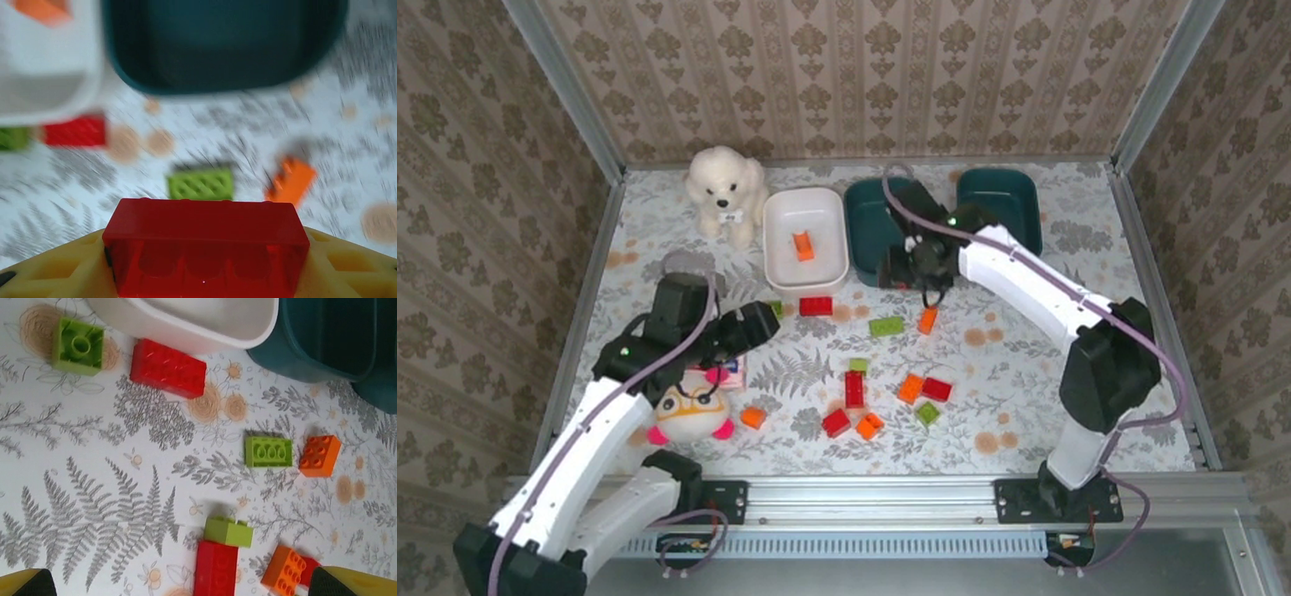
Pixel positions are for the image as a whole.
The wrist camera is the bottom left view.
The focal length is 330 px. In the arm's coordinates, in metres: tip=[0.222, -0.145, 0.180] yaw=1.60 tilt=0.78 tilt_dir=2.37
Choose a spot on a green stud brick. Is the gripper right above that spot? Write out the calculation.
Green stud brick: at (77, 345)
Spot straight below the gripper: (44, 524)
Error right in the picture ≈ 0.018 m
Error up in the picture ≈ 0.129 m
Picture right, in the arm's axes = (cos(yaw), sin(yaw)) = (cos(1.60), sin(1.60)) = (-0.029, 1.000)
Picture up, in the arm's axes = (-sin(yaw), cos(yaw)) = (-1.000, -0.029)
Move = error right · picture right + error up · picture up = 0.018 · (-0.029, 1.000) + 0.129 · (-1.000, -0.029) = (-0.130, 0.014) m
Goal = tip + move = (0.222, -0.145) + (-0.130, 0.014) = (0.092, -0.131) m
Length of the move = √((-0.130)² + 0.014²) = 0.131 m
Lined up (within 0.02 m)? 0.131 ≥ 0.02, so no
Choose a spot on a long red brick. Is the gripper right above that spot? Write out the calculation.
Long red brick: at (167, 367)
Spot straight below the gripper: (44, 524)
Error right in the picture ≈ 0.092 m
Error up in the picture ≈ 0.124 m
Picture right, in the arm's axes = (cos(yaw), sin(yaw)) = (cos(1.60), sin(1.60)) = (-0.029, 1.000)
Picture up, in the arm's axes = (-sin(yaw), cos(yaw)) = (-1.000, -0.029)
Move = error right · picture right + error up · picture up = 0.092 · (-0.029, 1.000) + 0.124 · (-1.000, -0.029) = (-0.127, 0.088) m
Goal = tip + move = (0.222, -0.145) + (-0.127, 0.088) = (0.095, -0.057) m
Length of the move = √((-0.127)² + 0.088²) = 0.155 m
Lined up (within 0.02 m)? 0.155 ≥ 0.02, so no
